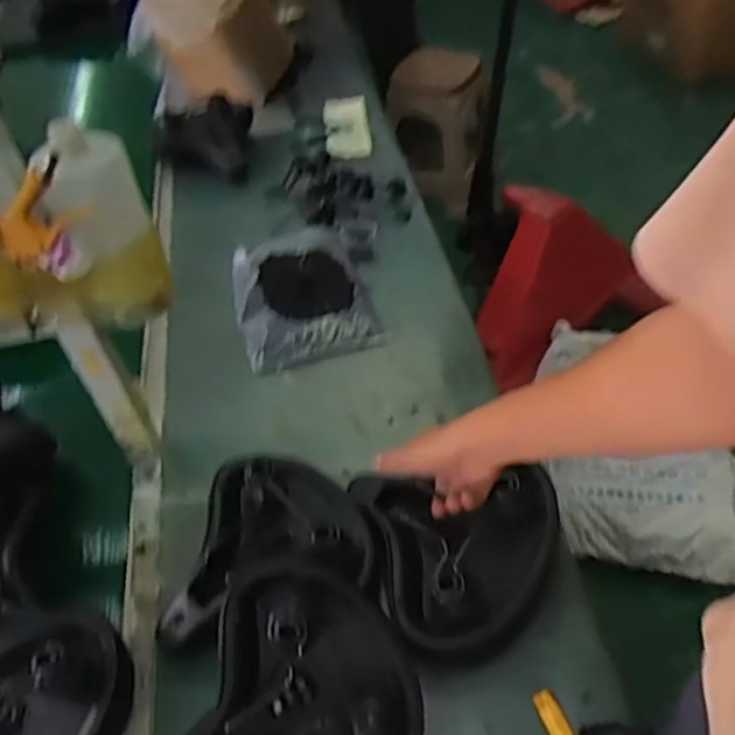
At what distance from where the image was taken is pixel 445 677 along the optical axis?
0.71m

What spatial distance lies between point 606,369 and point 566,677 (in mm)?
386

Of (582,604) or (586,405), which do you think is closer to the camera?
(586,405)

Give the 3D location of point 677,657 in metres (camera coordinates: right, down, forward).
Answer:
(0.600, 0.562, 1.330)

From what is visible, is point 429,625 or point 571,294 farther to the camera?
point 571,294

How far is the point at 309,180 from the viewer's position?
4.460 ft

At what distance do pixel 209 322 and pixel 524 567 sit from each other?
0.65m

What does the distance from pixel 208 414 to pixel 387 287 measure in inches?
14.39

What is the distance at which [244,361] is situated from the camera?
1.07 metres

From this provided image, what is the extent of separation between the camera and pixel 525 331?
1840 mm

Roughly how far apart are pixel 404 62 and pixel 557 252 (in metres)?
0.87

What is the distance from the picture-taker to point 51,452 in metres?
1.02

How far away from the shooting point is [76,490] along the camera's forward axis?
3.462 feet

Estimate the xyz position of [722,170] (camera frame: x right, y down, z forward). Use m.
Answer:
(0.178, -0.098, 0.344)

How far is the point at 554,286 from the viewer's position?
187.8 centimetres

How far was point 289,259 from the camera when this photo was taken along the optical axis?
119.1cm

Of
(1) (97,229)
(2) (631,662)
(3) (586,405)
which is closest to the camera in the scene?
(3) (586,405)

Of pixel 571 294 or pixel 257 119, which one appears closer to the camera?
pixel 257 119

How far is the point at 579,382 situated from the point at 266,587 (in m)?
0.35

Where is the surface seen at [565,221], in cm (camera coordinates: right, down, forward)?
(53.8, -39.8, 186.7)

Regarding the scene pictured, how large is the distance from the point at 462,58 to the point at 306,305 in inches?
61.55

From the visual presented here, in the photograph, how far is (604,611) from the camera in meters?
1.40

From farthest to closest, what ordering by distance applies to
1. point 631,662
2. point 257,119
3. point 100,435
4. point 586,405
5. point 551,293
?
1. point 551,293
2. point 257,119
3. point 631,662
4. point 100,435
5. point 586,405
